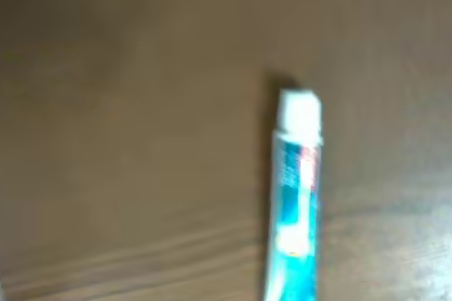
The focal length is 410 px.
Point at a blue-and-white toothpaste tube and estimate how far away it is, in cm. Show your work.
Position in the image: (296, 216)
Endpoints: (269, 215), (318, 216)
Apparent size = sqrt((318 - 269)**2 + (216 - 215)**2) = 49 px
Physical size ~ 2.5 cm
Depth = focal length * physical size / apparent size = 410 * 2.5 / 49 = 20.9 cm
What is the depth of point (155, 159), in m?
0.225
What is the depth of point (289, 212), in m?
0.206
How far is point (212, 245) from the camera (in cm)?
23.5
